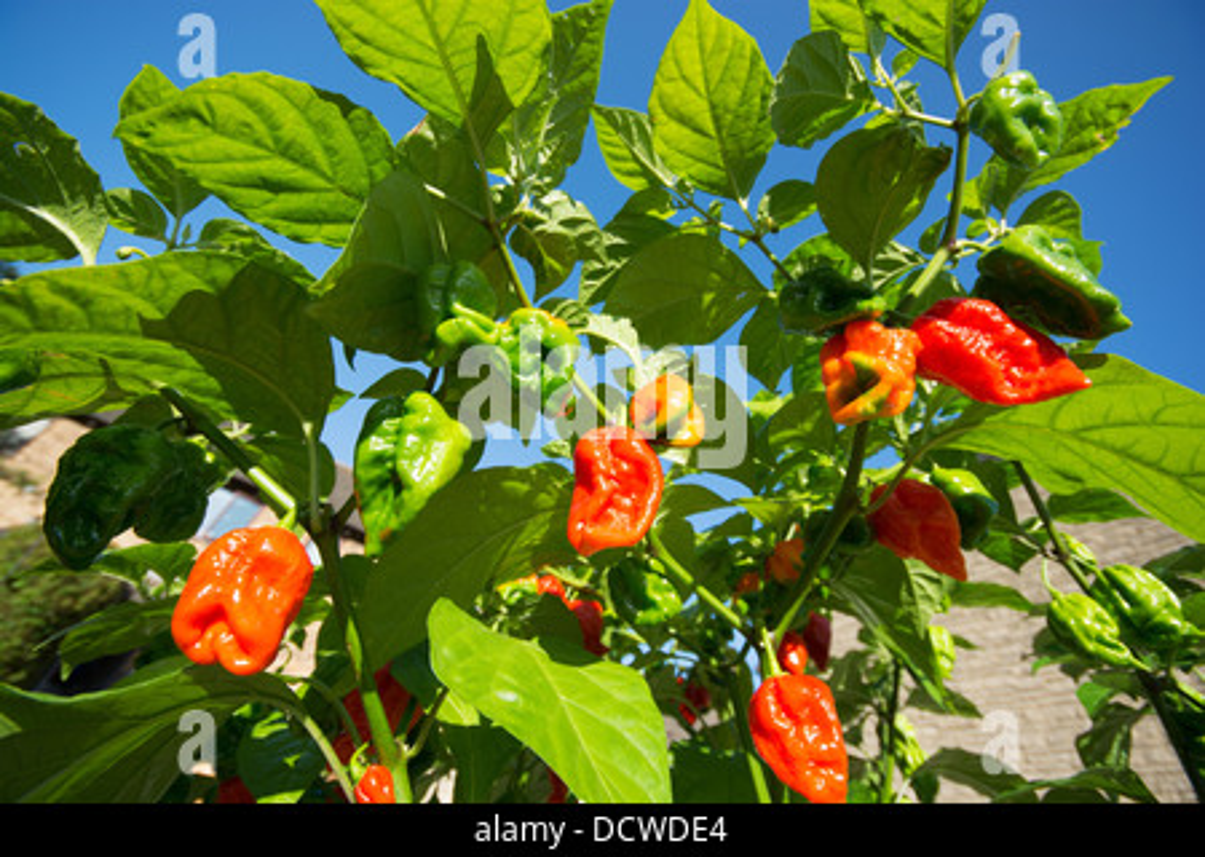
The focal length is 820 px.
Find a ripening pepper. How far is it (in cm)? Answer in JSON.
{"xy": [992, 354], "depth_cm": 23.4}
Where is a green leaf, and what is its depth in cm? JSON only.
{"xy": [271, 151], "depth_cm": 24.2}
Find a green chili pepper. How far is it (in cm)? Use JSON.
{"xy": [124, 491], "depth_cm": 23.5}
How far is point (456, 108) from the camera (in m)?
0.260
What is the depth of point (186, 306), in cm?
22.9
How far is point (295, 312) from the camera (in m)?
0.246
